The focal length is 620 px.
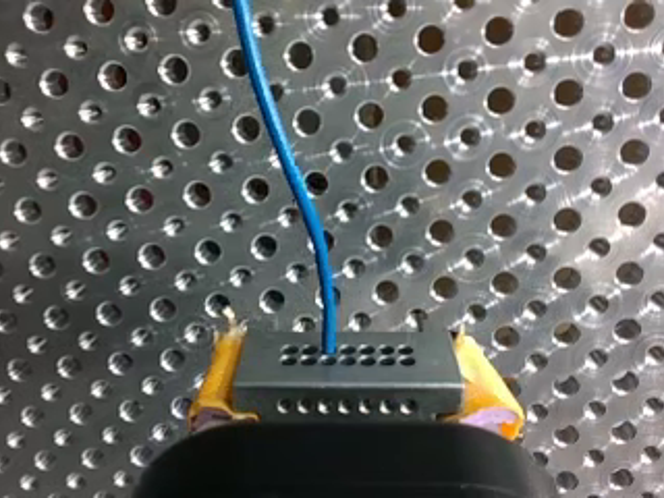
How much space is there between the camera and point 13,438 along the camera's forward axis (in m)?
0.250

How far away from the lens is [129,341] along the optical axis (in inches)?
9.06

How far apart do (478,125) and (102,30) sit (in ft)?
0.398

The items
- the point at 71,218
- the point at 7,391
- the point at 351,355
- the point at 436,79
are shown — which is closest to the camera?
the point at 351,355

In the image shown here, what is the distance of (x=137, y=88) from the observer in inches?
7.98

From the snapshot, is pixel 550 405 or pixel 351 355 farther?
pixel 550 405

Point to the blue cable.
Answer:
[297,177]

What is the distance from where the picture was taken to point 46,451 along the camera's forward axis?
248 millimetres

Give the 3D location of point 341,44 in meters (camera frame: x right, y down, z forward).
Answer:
(0.003, -0.063, 0.194)

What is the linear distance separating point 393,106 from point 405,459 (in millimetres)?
140

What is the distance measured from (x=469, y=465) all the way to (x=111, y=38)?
0.176m

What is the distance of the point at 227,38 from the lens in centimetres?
19.6

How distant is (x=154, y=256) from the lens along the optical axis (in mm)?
224

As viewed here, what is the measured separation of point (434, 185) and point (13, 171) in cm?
14.2

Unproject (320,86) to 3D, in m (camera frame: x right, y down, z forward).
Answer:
(-0.004, -0.051, 0.198)

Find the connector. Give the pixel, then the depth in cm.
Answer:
[349,366], 11.5 cm

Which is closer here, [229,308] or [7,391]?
[229,308]

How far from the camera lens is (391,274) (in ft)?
0.703

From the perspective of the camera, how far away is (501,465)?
0.253 feet
